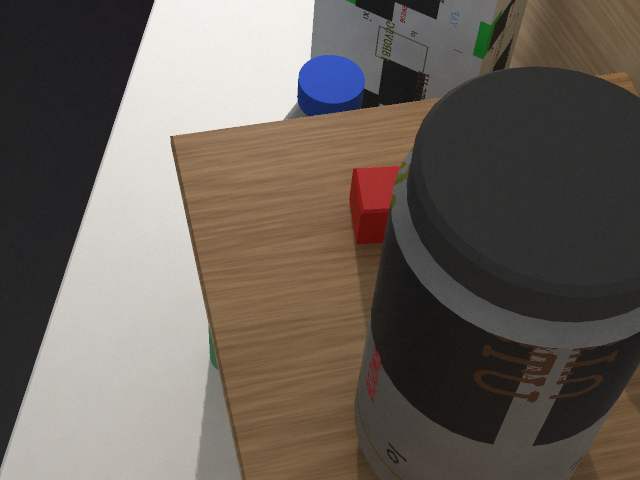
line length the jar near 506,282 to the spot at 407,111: 22.8 cm
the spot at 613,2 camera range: 50.7 cm
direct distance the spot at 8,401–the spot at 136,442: 107.4 cm
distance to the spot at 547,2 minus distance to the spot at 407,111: 9.0 cm
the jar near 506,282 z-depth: 25.4 cm
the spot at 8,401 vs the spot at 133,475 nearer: the spot at 133,475
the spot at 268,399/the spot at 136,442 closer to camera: the spot at 268,399
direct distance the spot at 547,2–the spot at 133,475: 31.6 cm
